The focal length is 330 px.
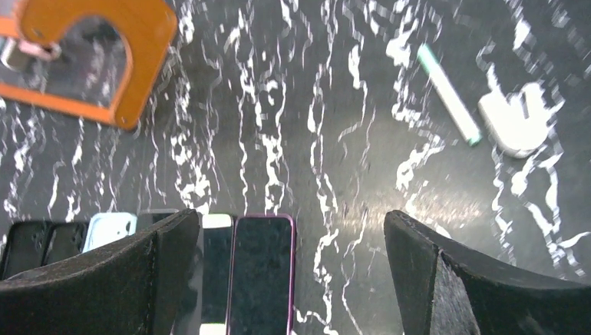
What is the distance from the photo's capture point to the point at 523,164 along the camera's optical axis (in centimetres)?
31.1

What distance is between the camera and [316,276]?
347mm

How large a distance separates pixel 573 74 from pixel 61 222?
65.6 cm

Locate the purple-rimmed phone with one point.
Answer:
[261,286]

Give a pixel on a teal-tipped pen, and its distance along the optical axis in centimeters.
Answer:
(450, 94), 34.5 centimeters

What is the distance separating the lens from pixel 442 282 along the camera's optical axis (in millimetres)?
86

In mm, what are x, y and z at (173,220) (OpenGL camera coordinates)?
(-46, -20, -127)

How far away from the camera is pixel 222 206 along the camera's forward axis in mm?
407

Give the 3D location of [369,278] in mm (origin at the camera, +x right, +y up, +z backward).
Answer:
(75, -112, -329)

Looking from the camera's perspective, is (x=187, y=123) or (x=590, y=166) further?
(x=187, y=123)

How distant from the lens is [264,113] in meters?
0.42

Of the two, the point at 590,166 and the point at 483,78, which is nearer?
the point at 590,166

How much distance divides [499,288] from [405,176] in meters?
0.29

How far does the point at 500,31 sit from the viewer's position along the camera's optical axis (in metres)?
0.35

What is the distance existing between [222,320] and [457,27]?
1.376 feet

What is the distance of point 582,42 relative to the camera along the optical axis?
324 mm

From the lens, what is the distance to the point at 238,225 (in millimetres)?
387

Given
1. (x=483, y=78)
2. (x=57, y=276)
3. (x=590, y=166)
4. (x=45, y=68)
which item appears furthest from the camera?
(x=45, y=68)

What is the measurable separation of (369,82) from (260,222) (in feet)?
0.67
